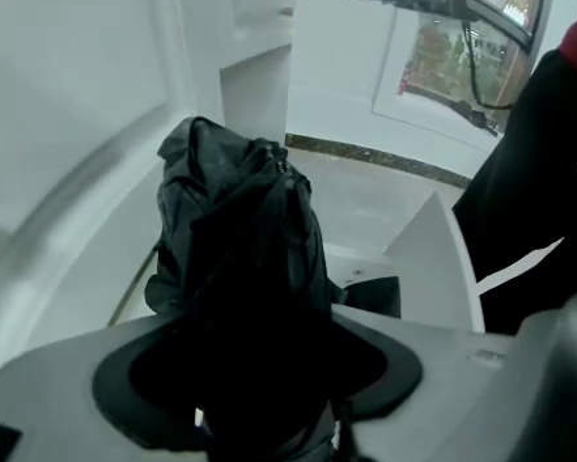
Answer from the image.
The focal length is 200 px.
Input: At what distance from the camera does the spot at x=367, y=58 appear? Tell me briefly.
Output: Looking through the camera, the spot at x=367, y=58 is about 67.2 centimeters away.
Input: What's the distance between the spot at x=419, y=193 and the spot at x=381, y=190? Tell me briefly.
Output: The 3D distance between the spot at x=419, y=193 and the spot at x=381, y=190 comes to 24.7 centimeters.
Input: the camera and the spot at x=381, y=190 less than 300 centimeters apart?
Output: Yes
